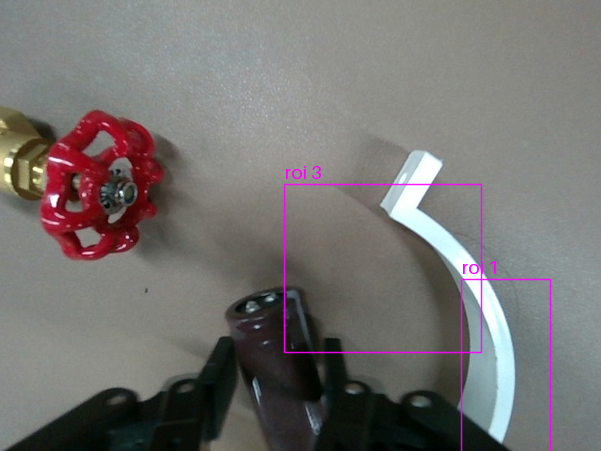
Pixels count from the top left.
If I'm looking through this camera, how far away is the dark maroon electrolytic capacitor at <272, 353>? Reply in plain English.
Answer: Measured from the camera, the dark maroon electrolytic capacitor at <272, 353> is 13.4cm away.
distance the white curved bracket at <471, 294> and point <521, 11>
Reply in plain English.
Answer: The segment joining the white curved bracket at <471, 294> and point <521, 11> has a length of 11.0cm.
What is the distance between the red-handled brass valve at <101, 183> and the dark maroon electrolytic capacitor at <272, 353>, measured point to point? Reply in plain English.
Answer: The actual distance between the red-handled brass valve at <101, 183> and the dark maroon electrolytic capacitor at <272, 353> is close to 8.0cm.
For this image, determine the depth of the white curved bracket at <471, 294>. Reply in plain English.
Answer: From the viewpoint of this photo, the white curved bracket at <471, 294> is 14.0cm away.
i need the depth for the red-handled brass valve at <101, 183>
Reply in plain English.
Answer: Judging by eye, the red-handled brass valve at <101, 183> is 11.4cm from the camera.
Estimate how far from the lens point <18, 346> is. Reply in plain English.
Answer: The range from the camera to point <18, 346> is 16.8cm.
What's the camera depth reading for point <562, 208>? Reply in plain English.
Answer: Along the camera's viewing axis, point <562, 208> is 15.4cm out.
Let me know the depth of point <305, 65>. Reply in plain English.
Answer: Looking through the camera, point <305, 65> is about 14.8cm away.
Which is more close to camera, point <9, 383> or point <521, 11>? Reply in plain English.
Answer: Comparing point <9, 383> and point <521, 11>, the smaller distance from the camera belongs to point <521, 11>.
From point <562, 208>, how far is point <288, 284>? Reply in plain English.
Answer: The straight-line distance between point <562, 208> and point <288, 284> is 11.9cm.
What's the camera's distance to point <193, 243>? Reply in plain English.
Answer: Measured from the camera, point <193, 243> is 16.0cm away.
